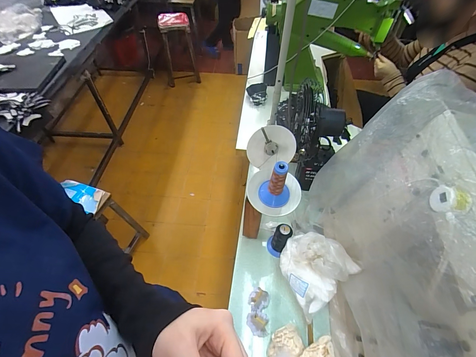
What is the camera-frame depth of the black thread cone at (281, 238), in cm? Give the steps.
Opposite edges: (287, 224), (270, 254)
Real size parallel to the image plane ≈ 9.5 cm
Apparent size = sqrt((287 - 270)^2 + (254 - 224)^2) = 34 px
Focal length ≈ 250 px
Depth = focal length * real size / apparent size = 250 * 9.5 / 34 = 69.9 cm
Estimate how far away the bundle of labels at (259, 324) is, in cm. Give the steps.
Opposite edges: (257, 312), (257, 336)
Real size parallel to the image plane ≈ 6.0 cm
Apparent size = 336 - 312 = 24 px
Depth = focal length * real size / apparent size = 250 * 6.0 / 24 = 62.5 cm
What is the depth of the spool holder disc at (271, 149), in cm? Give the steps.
Opposite edges: (246, 147), (296, 147)
Real size parallel to the image plane ≈ 12.8 cm
Apparent size = 296 - 246 = 50 px
Depth = focal length * real size / apparent size = 250 * 12.8 / 50 = 64.0 cm
